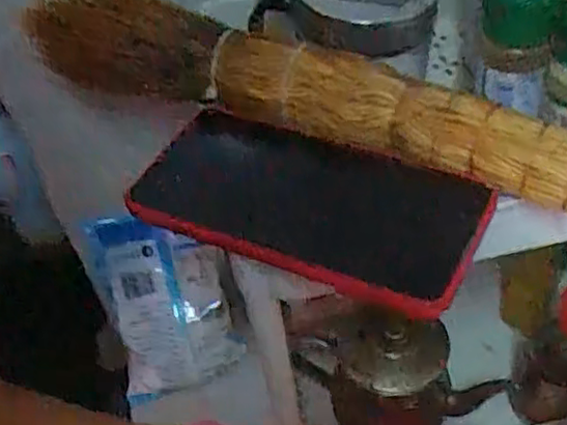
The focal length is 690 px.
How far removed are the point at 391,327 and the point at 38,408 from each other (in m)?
0.244

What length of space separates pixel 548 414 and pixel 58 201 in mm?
424

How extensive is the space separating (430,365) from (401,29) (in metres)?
0.253

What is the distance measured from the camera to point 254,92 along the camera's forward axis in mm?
353

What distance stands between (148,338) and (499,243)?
1.139 ft

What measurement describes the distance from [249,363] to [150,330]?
0.305 feet

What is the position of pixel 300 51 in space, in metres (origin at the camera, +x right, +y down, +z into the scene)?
(0.009, -0.074, 0.343)

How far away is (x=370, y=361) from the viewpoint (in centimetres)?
50.3

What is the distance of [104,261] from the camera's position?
23.09 inches

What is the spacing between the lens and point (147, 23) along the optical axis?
379mm

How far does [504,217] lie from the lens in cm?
32.8

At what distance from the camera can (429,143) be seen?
1.029 feet

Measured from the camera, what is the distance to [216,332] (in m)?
0.606

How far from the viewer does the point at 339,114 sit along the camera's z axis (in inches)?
13.23

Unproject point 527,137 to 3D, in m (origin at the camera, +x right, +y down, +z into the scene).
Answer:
(0.105, -0.032, 0.296)

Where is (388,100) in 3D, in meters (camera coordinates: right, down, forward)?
(0.049, -0.051, 0.326)

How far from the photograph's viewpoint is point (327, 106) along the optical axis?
335mm
